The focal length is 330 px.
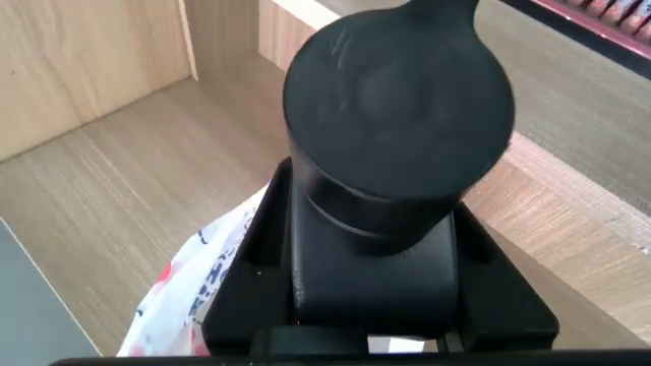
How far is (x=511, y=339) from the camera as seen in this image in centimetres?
6.7

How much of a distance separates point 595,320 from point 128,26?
78.3 centimetres

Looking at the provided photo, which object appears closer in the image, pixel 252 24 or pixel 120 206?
pixel 120 206

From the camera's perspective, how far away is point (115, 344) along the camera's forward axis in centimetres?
34.7

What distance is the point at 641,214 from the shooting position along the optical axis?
216 mm

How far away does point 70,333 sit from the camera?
1.136 feet

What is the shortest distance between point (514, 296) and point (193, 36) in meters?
0.597

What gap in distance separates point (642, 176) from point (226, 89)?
549 mm

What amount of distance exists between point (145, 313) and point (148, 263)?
20.7 cm

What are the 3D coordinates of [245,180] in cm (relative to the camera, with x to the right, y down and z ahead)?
(-11.7, 0.1, 48.2)

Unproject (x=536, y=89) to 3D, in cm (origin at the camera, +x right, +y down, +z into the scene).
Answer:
(17.9, -7.6, 27.7)

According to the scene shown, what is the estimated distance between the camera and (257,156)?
0.510m

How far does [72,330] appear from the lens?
348 mm

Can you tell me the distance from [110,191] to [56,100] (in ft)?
0.502

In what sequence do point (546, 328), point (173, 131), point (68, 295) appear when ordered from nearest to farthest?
1. point (546, 328)
2. point (68, 295)
3. point (173, 131)

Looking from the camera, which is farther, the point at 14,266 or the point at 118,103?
the point at 118,103

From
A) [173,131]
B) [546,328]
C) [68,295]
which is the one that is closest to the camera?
[546,328]

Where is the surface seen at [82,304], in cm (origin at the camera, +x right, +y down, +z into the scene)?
(-27.1, 14.0, 36.2)

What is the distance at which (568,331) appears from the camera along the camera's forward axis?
0.442 m

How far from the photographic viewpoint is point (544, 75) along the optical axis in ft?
0.963

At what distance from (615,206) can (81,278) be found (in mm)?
514

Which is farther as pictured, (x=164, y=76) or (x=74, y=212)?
(x=164, y=76)

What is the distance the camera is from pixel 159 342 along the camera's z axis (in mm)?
222
